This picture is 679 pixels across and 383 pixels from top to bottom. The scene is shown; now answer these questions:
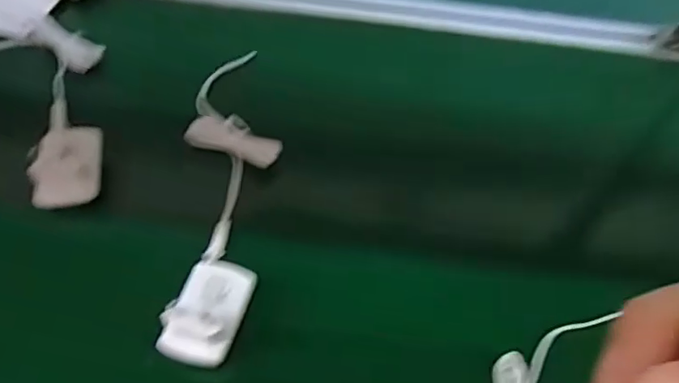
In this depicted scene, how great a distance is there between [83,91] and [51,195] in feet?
0.397

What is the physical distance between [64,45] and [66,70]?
25 mm

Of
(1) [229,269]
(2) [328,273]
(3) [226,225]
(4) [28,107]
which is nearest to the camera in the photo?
(1) [229,269]

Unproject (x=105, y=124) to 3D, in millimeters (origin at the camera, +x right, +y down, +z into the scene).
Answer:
(-192, -55, 454)

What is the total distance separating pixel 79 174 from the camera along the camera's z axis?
0.375 meters

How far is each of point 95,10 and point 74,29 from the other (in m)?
0.040

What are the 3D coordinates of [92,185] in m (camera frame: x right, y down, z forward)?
(-0.174, -0.004, 0.388)

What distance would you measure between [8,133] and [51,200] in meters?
0.191

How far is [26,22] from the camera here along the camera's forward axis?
0.503 meters

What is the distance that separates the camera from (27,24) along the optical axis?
0.503m

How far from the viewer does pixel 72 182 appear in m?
0.375

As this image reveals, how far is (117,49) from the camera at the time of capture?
508 mm

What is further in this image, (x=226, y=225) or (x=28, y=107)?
(x=28, y=107)

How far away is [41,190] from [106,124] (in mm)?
93

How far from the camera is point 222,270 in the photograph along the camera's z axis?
1.146 ft

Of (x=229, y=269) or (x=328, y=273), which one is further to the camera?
(x=328, y=273)

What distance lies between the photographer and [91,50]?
1.593 feet

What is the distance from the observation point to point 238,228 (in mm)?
435

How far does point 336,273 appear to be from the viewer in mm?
488

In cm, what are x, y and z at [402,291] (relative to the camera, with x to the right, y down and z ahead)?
(5.8, 9.3, 50.9)

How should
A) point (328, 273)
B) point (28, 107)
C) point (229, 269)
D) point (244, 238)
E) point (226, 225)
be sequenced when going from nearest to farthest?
point (229, 269) → point (226, 225) → point (244, 238) → point (328, 273) → point (28, 107)

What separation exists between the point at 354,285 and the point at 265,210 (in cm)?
10.9

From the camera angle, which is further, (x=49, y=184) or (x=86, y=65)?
(x=86, y=65)
